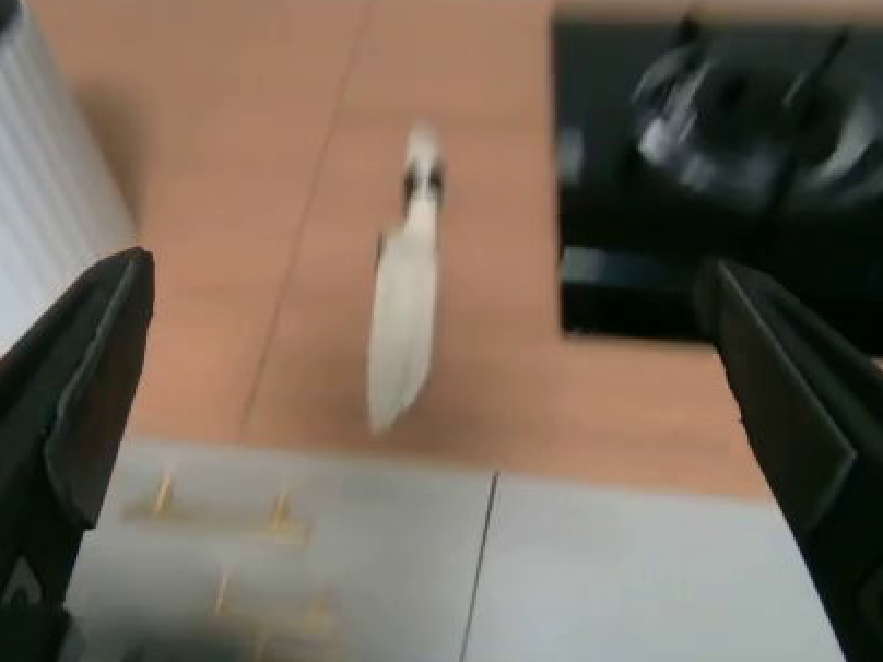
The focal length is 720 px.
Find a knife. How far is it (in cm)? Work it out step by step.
Location: (407, 267)
Endpoints: (377, 277), (436, 283)
Apparent span = √((436 - 377)² + (283 - 277)²) = 59 px
True span ≈ 4.0 cm
Distance from the camera = focal length · true span / apparent span = 720 · 4.0 / 59 = 48.8 cm
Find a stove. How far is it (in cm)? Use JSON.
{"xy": [849, 158], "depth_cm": 55.1}
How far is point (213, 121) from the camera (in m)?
0.634
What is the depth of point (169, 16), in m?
0.762
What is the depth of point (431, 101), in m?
0.639
